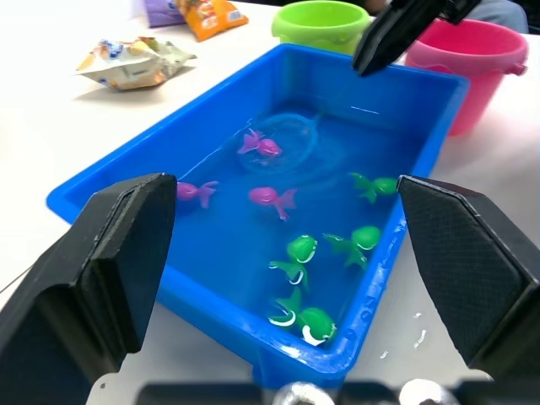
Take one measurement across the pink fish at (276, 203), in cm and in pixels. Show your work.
Actual size ~ 3.2 cm
Edges: (256, 202), (294, 205)
Size in pixels = sqrt((294 - 256)**2 + (205 - 202)**2) = 38 px
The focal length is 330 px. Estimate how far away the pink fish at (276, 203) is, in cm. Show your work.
Depth = focal length * actual size / size in pixels = 330 * 3.2 / 38 = 27.8 cm
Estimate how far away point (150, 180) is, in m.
0.08
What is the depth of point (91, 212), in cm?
6.7
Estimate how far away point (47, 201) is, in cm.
20.4
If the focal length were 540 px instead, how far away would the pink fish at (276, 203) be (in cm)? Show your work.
Depth = focal length * actual size / size in pixels = 540 * 3.2 / 38 = 45.5 cm
